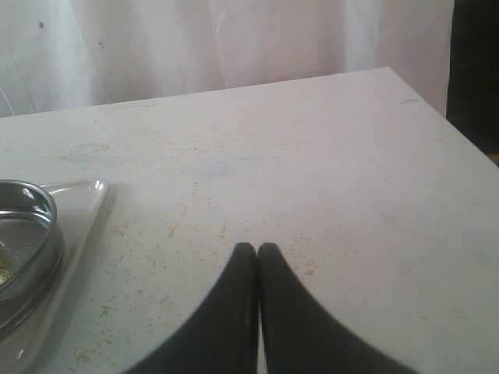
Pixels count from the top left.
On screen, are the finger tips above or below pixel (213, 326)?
The finger tips appear above pixel (213, 326) in the image.
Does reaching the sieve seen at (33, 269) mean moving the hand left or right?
To reach the sieve seen at (33, 269), the hand has to go left.
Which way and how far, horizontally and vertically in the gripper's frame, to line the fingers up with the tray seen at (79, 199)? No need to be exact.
The in-plane displacement from the gripper axis to the tray seen at (79, 199) amounts to 20 cm left and 11 cm down.
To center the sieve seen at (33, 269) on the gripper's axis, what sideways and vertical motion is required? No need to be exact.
To center the sieve seen at (33, 269) on the tool axis, the gripper moves 16 cm left and 10 cm down.
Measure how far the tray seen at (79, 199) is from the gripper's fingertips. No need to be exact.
Straight-line range from the fingertips to the tray seen at (79, 199): 39 cm.
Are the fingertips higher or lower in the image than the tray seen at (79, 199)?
In the image, the fingertips appear lower than the tray seen at (79, 199).
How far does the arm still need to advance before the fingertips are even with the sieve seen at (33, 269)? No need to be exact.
Projected onto the approach axis, the distance from the fingertips to the sieve seen at (33, 269) comes to 15 cm.
